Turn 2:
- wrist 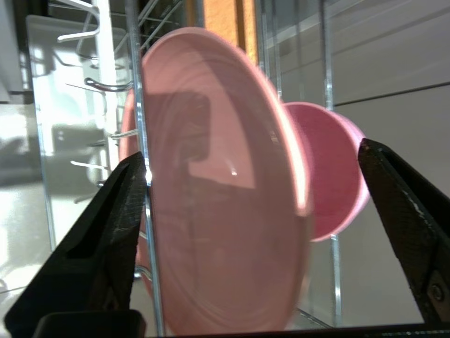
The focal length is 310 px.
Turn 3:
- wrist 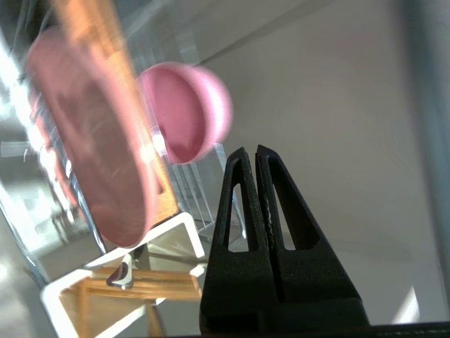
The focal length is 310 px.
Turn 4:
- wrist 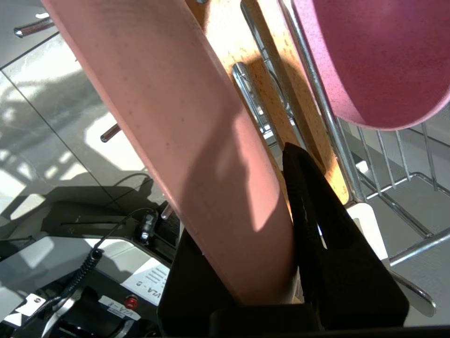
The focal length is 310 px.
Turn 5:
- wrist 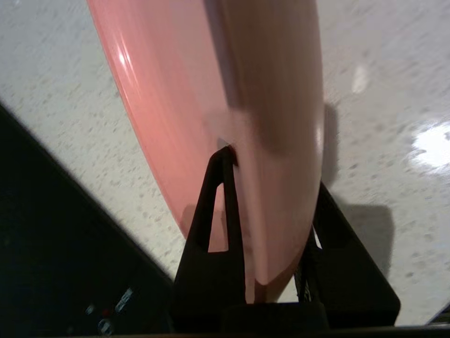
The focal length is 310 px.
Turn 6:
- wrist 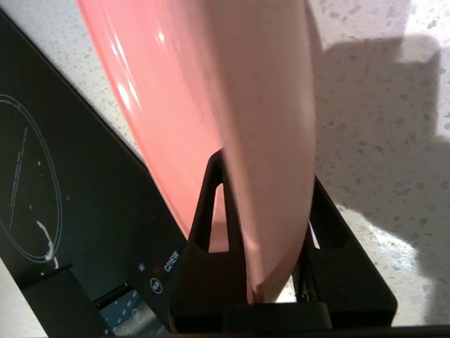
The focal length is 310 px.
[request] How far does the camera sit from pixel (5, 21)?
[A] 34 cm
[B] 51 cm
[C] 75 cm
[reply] [A]
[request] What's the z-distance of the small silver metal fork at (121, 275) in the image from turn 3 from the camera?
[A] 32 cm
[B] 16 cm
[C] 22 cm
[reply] [A]
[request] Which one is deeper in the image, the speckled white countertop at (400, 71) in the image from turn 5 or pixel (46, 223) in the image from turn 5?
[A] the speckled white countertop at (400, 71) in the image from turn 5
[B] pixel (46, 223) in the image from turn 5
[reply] [B]
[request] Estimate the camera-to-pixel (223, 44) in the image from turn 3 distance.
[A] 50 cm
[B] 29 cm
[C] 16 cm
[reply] [A]
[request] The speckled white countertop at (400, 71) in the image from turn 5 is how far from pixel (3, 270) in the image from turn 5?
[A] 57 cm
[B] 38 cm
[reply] [B]
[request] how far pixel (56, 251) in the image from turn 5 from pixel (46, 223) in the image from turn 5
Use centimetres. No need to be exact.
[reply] 3 cm
